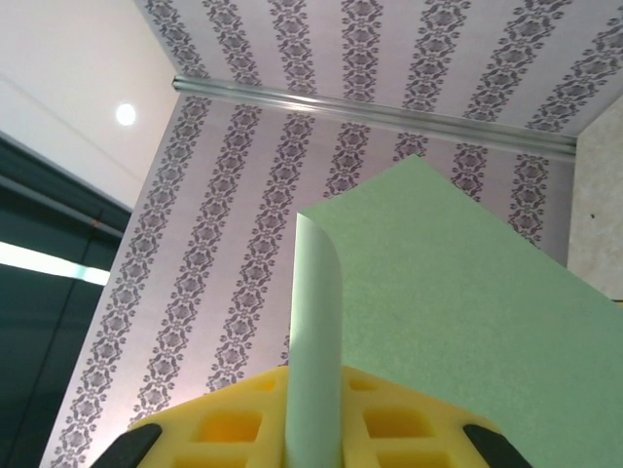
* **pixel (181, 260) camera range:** 86 cm
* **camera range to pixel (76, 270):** 272 cm
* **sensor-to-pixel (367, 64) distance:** 76 cm
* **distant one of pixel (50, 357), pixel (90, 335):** pixel (50, 357)
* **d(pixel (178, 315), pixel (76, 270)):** 236 cm
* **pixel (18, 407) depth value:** 255 cm
